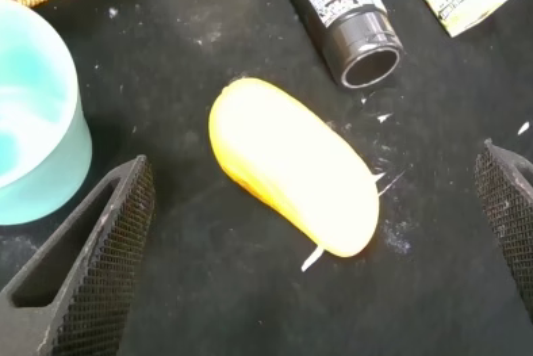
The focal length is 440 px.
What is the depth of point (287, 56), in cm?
30.5
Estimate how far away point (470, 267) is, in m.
0.302
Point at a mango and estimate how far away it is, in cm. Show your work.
Location: (294, 182)
Endpoints: (214, 102), (376, 223)
Apparent size = √((376 − 214)² + (223 − 102)²) = 202 px
Physical size ≈ 11.6 cm
Distance = focal length × physical size / apparent size = 440 × 11.6 / 202 = 25.3 cm
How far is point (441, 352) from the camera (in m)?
0.279
